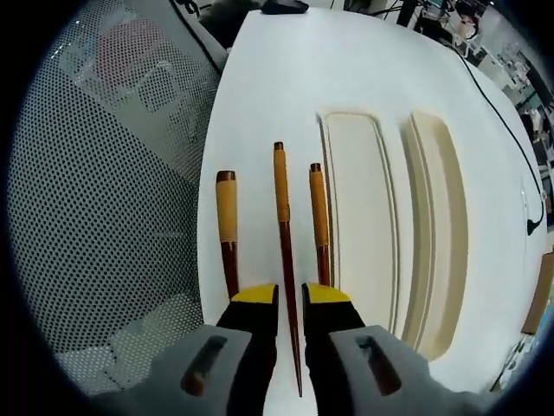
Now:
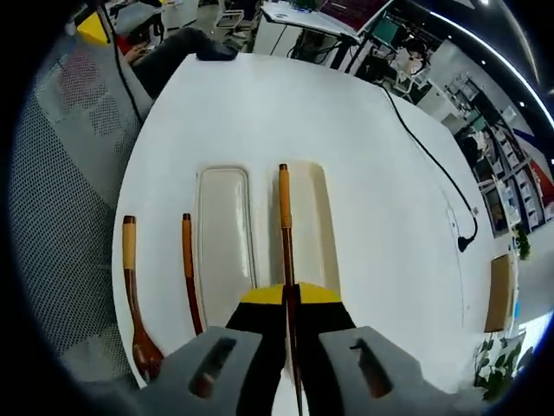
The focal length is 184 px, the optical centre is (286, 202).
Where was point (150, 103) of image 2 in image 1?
[225, 53]
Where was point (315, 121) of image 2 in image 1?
[417, 76]
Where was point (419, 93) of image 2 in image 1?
[475, 59]
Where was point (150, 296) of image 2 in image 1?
[261, 275]
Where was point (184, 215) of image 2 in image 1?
[312, 165]
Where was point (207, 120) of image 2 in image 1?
[308, 63]
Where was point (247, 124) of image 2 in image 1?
[355, 70]
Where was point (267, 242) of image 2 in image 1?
[408, 199]
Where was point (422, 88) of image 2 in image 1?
[478, 55]
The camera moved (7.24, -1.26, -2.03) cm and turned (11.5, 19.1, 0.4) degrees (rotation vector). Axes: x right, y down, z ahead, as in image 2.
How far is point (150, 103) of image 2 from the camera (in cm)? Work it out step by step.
Same point in image 1: (225, 53)
Lens distortion: too large to triangulate
Estimated depth ~ 20.4 cm
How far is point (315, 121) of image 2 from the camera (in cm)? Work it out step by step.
Same point in image 1: (417, 76)
Lens distortion: too large to triangulate
Estimated depth ~ 27.3 cm
